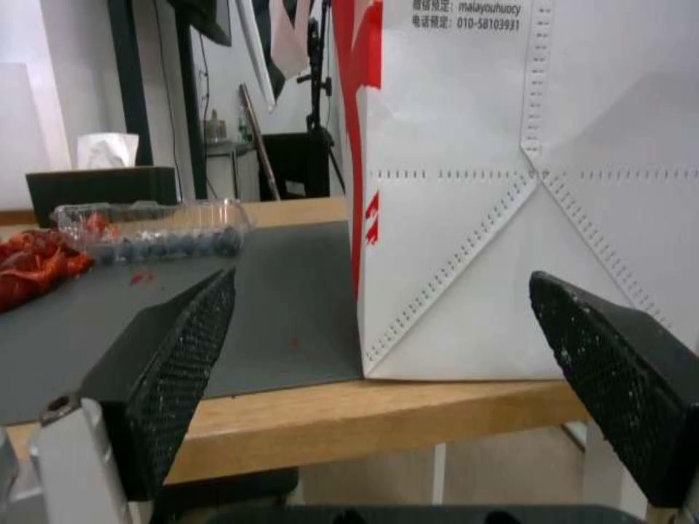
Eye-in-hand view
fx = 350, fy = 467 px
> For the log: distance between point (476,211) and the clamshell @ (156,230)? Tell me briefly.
15.0 in or so.
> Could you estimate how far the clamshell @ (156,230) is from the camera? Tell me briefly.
The depth is 16.6 in.
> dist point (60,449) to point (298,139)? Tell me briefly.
Around 105.8 in.
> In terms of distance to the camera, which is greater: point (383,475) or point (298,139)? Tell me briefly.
point (298,139)
